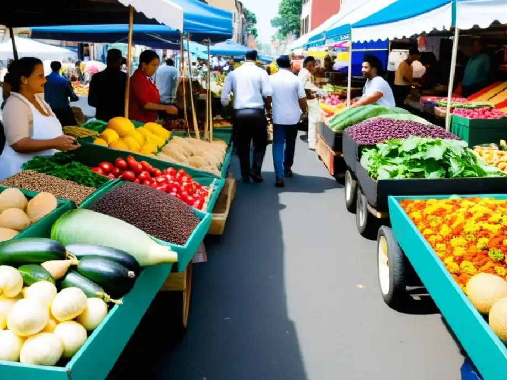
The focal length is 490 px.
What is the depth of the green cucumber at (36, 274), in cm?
209.0
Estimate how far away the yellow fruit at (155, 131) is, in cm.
606.2
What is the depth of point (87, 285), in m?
2.188
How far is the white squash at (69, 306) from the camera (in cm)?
195.6
